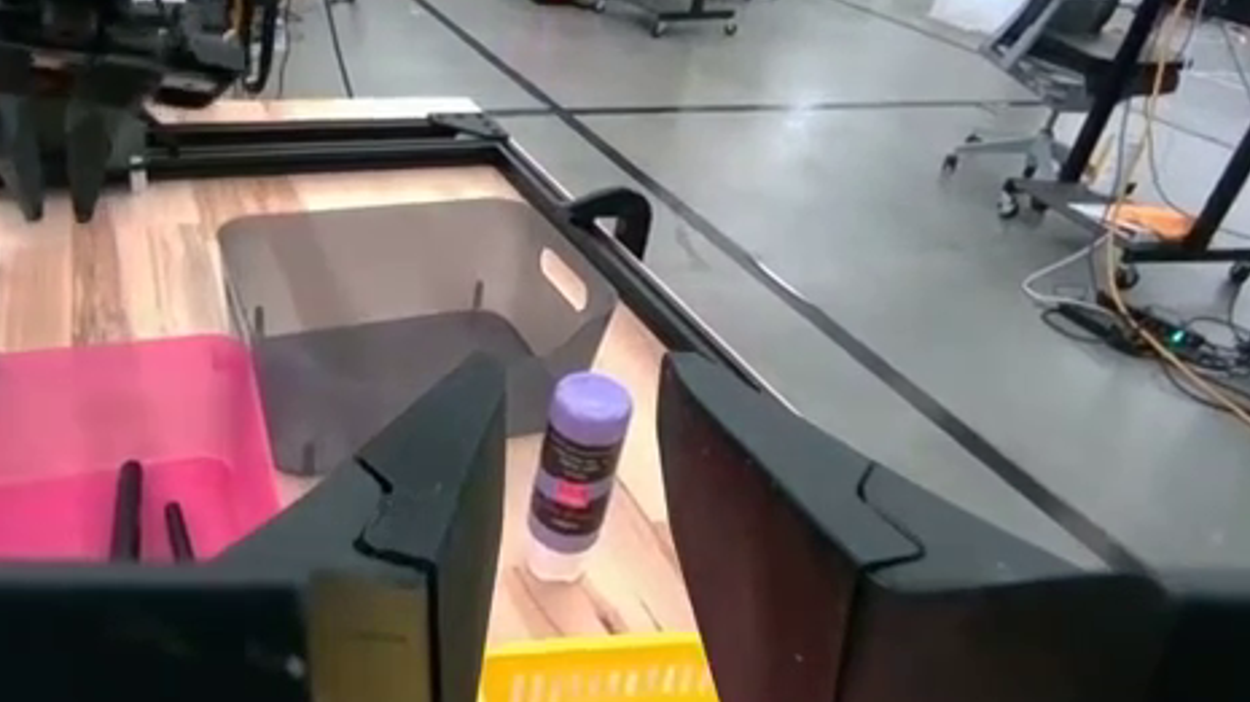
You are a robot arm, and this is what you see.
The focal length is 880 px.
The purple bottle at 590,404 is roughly 3.1 cm across.
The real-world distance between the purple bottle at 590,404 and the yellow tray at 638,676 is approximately 10.1 cm.
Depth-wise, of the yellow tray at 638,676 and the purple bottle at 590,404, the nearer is the yellow tray.
